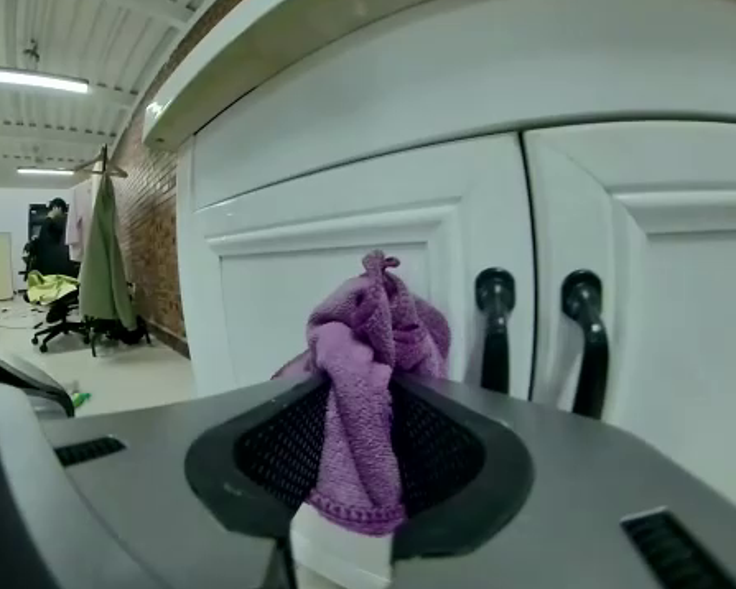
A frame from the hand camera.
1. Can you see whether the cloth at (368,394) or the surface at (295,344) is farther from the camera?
surface at (295,344)
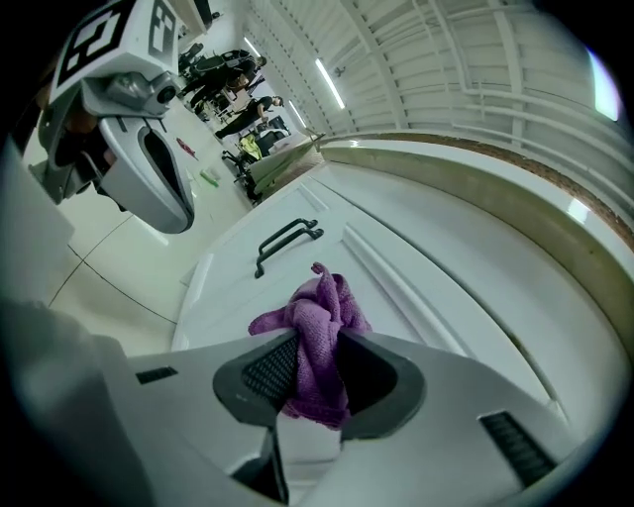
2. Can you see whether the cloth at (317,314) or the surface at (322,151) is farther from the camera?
surface at (322,151)
